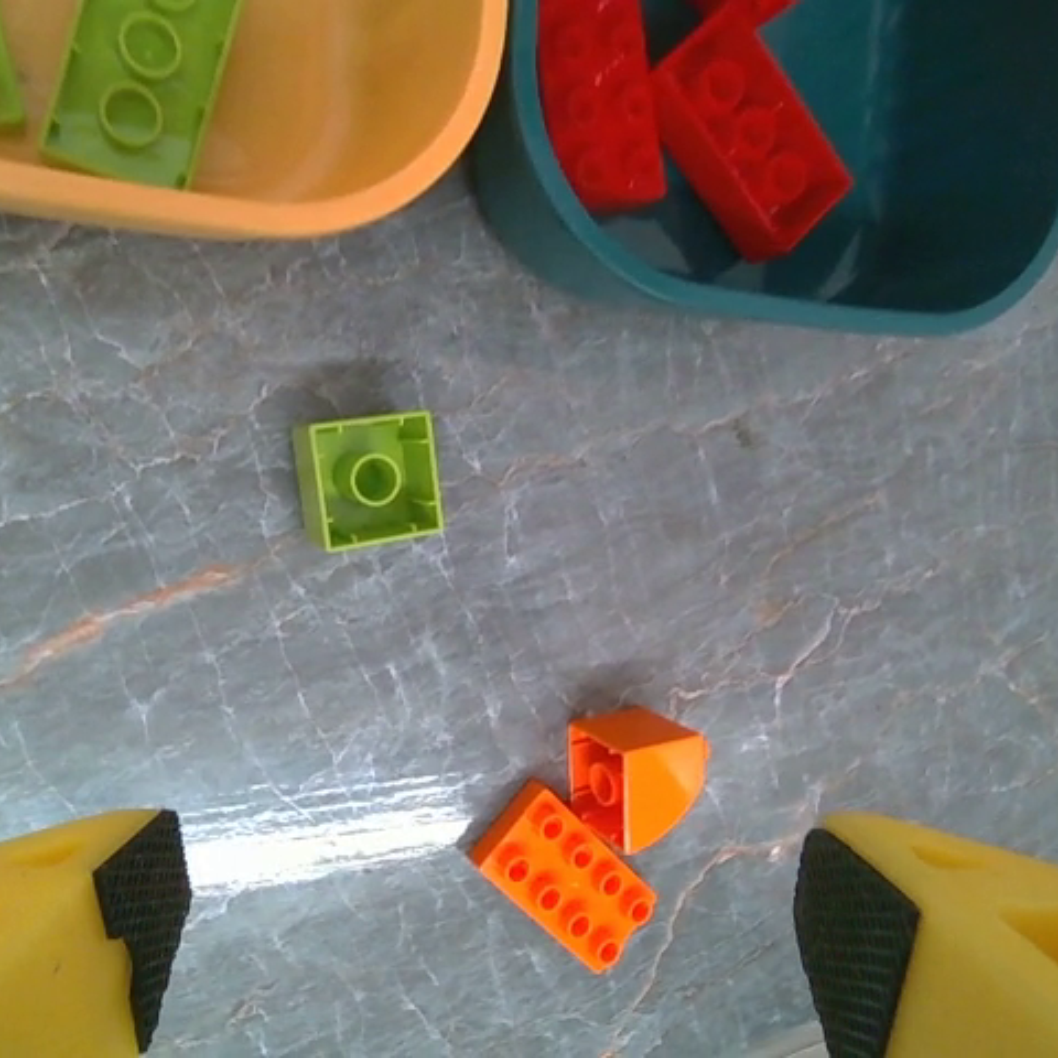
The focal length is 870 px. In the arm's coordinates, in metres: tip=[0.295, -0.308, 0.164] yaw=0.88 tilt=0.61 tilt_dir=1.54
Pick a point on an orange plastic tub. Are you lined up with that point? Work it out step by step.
Orange plastic tub: pixel (336, 155)
Spot straight below the gripper: (221, 620)
Error right in the picture ≈ 0.031 m
Error up in the picture ≈ 0.118 m
Picture right, in the arm's axes = (cos(yaw), sin(yaw)) = (cos(0.88), sin(0.88)) = (0.637, 0.771)
Picture up, in the arm's axes = (-sin(yaw), cos(yaw)) = (-0.771, 0.637)
Move = error right × picture right + error up × picture up = 0.031 × (0.637, 0.771) + 0.118 × (-0.771, 0.637) = (-0.071, 0.099) m
Goal = tip + move = (0.295, -0.308) + (-0.071, 0.099) = (0.224, -0.209) m
Length of the move = √((-0.071)² + 0.099²) = 0.122 m
Lined up (within 0.02 m)? 0.122 ≥ 0.02, so no
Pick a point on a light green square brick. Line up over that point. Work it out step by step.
Light green square brick: pixel (371, 479)
Spot straight below the gripper: (221, 620)
Error right in the picture ≈ 0.035 m
Error up in the picture ≈ 0.036 m
Picture right, in the arm's axes = (cos(yaw), sin(yaw)) = (cos(0.88), sin(0.88)) = (0.637, 0.771)
Picture up, in the arm's axes = (-sin(yaw), cos(yaw)) = (-0.771, 0.637)
Move = error right × picture right + error up × picture up = 0.035 × (0.637, 0.771) + 0.036 × (-0.771, 0.637) = (-0.005, 0.050) m
Goal = tip + move = (0.295, -0.308) + (-0.005, 0.050) = (0.290, -0.258) m
Length of the move = √((-0.005)² + 0.050²) = 0.050 m
Lined up to begin with (within 0.02 m)? 0.050 ≥ 0.02, so no
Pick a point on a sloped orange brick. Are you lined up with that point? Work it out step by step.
Sloped orange brick: pixel (640, 774)
Spot straight below the gripper: (221, 620)
Error right in the picture ≈ 0.110 m
Error up in the picture ≈ -0.052 m
Picture right, in the arm's axes = (cos(yaw), sin(yaw)) = (cos(0.88), sin(0.88)) = (0.637, 0.771)
Picture up, in the arm's axes = (-sin(yaw), cos(yaw)) = (-0.771, 0.637)
Move = error right × picture right + error up × picture up = 0.110 × (0.637, 0.771) + (-0.052) × (-0.771, 0.637) = (0.110, 0.052) m
Goal = tip + move = (0.295, -0.308) + (0.110, 0.052) = (0.405, -0.256) m
Length of the move = √(0.110² + 0.052²) = 0.122 m
Lined up (within 0.02 m)? 0.122 ≥ 0.02, so no
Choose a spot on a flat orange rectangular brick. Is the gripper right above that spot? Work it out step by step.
Flat orange rectangular brick: pixel (565, 878)
Spot straight below the gripper: (221, 620)
Error right in the picture ≈ 0.098 m
Error up in the picture ≈ -0.090 m
Picture right, in the arm's axes = (cos(yaw), sin(yaw)) = (cos(0.88), sin(0.88)) = (0.637, 0.771)
Picture up, in the arm's axes = (-sin(yaw), cos(yaw)) = (-0.771, 0.637)
Move = error right × picture right + error up × picture up = 0.098 × (0.637, 0.771) + (-0.090) × (-0.771, 0.637) = (0.132, 0.018) m
Goal = tip + move = (0.295, -0.308) + (0.132, 0.018) = (0.427, -0.290) m
Length of the move = √(0.132² + 0.018²) = 0.133 m
Lined up (within 0.02 m)? 0.133 ≥ 0.02, so no
